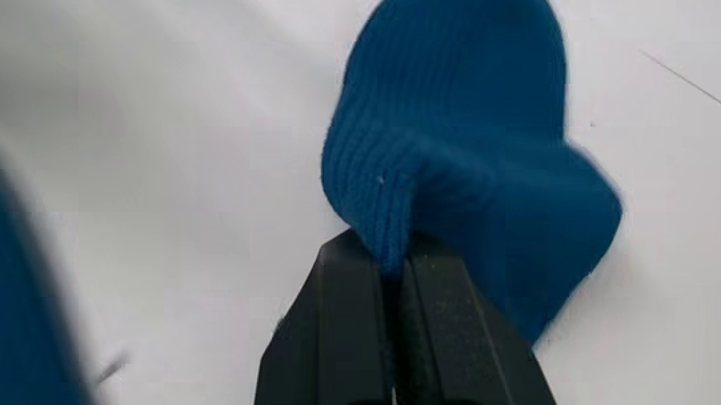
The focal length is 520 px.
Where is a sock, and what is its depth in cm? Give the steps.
Pixel: (448, 40)
Edges: (346, 73), (618, 200)
Apparent span = sqrt((618 - 346)^2 + (200 - 73)^2) = 300 px
Actual span: about 7.9 cm
Distance = focal length * actual span / apparent span = 520 * 7.9 / 300 = 13.7 cm
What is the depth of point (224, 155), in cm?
16.7
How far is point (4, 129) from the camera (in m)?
0.169
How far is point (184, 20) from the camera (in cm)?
20.1
